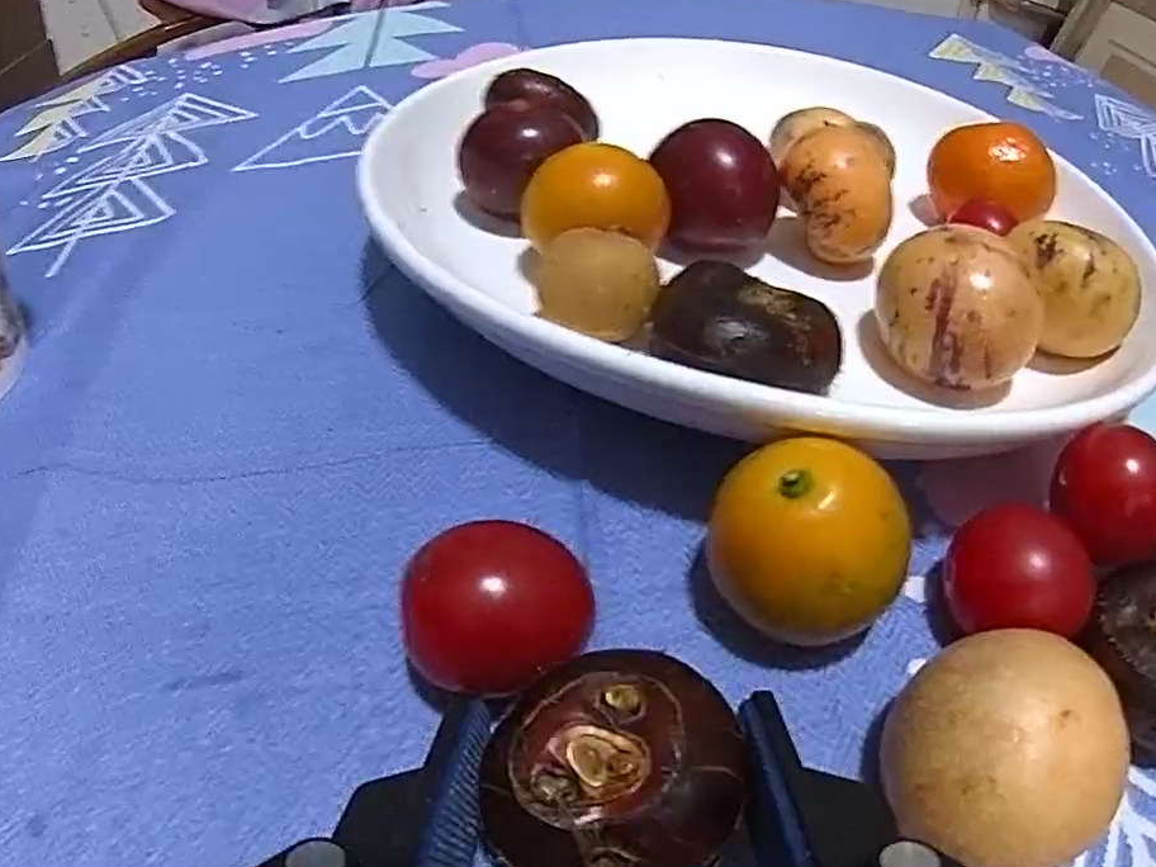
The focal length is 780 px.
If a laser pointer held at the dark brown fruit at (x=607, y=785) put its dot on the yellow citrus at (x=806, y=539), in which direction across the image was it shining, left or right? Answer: Right.
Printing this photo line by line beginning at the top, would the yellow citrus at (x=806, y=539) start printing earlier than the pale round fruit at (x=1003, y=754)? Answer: Yes.
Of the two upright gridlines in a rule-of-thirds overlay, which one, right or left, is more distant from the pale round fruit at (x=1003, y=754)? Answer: Left.
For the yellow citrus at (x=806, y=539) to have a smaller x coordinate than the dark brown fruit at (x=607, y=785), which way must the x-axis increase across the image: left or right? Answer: Left.
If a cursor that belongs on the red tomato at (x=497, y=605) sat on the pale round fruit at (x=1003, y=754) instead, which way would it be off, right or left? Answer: Right.
